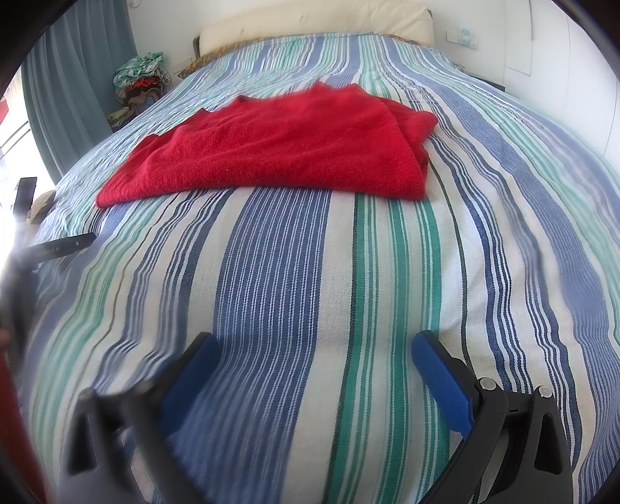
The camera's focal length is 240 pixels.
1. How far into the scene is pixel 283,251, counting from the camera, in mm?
Roughly 115 millimetres from the viewpoint.
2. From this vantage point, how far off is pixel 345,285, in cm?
10.1 centimetres or so.
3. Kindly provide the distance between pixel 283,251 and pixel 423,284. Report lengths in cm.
That's roughly 6.7 centimetres.
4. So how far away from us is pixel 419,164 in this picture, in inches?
Its depth is about 5.7 inches.
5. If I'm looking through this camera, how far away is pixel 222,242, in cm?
The camera is 12.4 centimetres from pixel 222,242.
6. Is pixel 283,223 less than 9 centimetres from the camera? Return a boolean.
False
